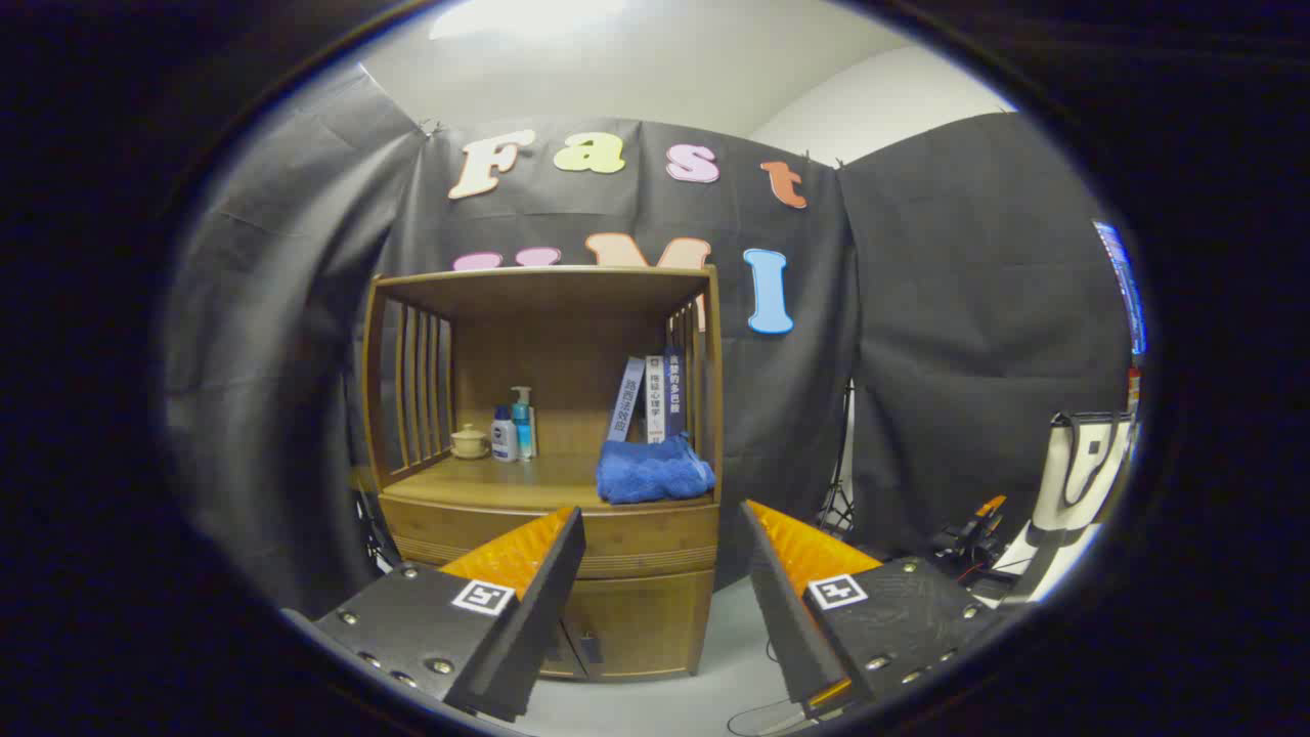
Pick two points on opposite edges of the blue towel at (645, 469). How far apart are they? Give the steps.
Physical size: about 16.0 cm
Edge pixels: (597, 474), (707, 464)
Apparent size = sqrt((707 - 597)^2 + (474 - 464)^2) = 110 px
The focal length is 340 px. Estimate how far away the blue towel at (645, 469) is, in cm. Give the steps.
Depth = focal length * physical size / apparent size = 340 * 16.0 / 110 = 49.5 cm
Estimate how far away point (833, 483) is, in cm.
117.8
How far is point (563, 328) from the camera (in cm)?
77.5
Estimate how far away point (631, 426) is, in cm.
68.8
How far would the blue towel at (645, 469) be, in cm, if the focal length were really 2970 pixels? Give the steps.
Depth = focal length * physical size / apparent size = 2970 * 16.0 / 110 = 432.0 cm
